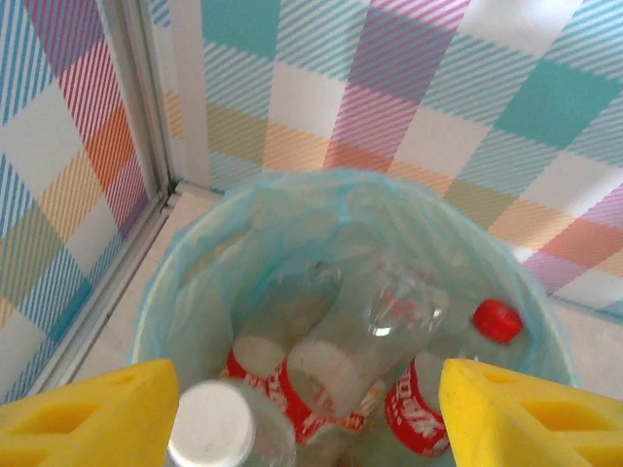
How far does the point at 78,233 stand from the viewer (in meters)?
0.482

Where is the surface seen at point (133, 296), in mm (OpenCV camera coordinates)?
(-236, 84, 522)

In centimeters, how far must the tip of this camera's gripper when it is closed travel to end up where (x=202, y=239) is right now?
18.4

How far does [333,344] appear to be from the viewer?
12.03 inches

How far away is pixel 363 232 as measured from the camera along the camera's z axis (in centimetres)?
31.6

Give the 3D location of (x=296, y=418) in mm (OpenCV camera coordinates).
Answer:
(-7, 132, 273)

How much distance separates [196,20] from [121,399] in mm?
455

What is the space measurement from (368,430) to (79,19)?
477 millimetres

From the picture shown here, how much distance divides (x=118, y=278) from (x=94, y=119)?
0.737ft

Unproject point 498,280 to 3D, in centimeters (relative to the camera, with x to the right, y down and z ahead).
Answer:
(13.8, 3.3, 27.2)

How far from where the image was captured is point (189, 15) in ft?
1.379

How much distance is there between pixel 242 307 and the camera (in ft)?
1.181

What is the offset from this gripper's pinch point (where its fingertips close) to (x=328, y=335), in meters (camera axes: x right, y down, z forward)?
(0.018, 0.046, 0.218)

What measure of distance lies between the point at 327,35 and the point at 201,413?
381mm

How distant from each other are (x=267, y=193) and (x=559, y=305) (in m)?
0.604

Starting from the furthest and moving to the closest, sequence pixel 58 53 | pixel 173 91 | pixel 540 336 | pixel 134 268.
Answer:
pixel 134 268 → pixel 173 91 → pixel 58 53 → pixel 540 336

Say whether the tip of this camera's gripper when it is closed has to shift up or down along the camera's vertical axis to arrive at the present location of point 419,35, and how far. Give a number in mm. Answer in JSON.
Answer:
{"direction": "up", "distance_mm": 235}

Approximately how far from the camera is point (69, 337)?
49.8 cm

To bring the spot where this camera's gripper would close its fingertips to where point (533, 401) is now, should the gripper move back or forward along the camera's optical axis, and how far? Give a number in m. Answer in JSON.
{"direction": "back", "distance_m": 0.024}

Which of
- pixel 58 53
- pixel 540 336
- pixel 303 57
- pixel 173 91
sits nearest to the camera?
pixel 540 336

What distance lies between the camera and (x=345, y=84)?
1.449 feet

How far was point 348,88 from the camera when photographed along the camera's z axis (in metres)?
0.445

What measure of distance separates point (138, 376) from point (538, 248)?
62.9 centimetres

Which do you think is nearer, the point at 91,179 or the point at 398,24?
the point at 398,24

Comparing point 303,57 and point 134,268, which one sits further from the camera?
point 134,268

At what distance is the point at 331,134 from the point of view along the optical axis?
0.504m

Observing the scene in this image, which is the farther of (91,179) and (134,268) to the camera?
(134,268)
